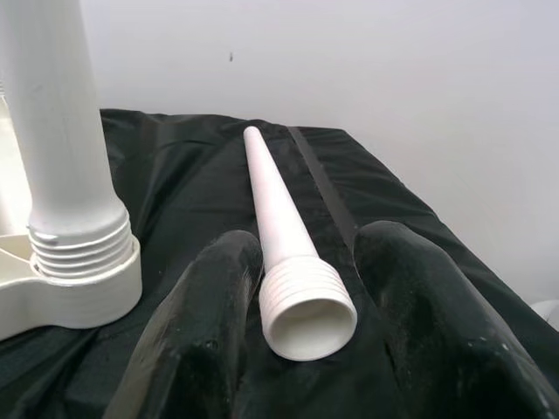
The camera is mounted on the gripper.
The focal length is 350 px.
what depth is the spot at pixel (x=378, y=83) at
Answer: roughly 52.9 cm
Of the spot at pixel (x=320, y=113) and the spot at pixel (x=282, y=149), which has the smaller depth?
Answer: the spot at pixel (x=282, y=149)
What's the distance to the spot at pixel (x=288, y=234) from the camera position?
Answer: roughly 21.0 cm
Which has more distance from the camera: the spot at pixel (x=51, y=106) or the spot at pixel (x=172, y=186)?
Answer: the spot at pixel (x=172, y=186)
Estimate the distance that separates the spot at pixel (x=51, y=106) and the spot at pixel (x=320, y=113).
Answer: roughly 43.7 cm
How much distance separates the camera from the spot at pixel (x=96, y=330)?
Answer: roughly 18.7 cm
In three-dimensional space, how far apart are the spot at pixel (x=282, y=149) and the spot at pixel (x=378, y=83)?
Answer: roughly 19.1 cm
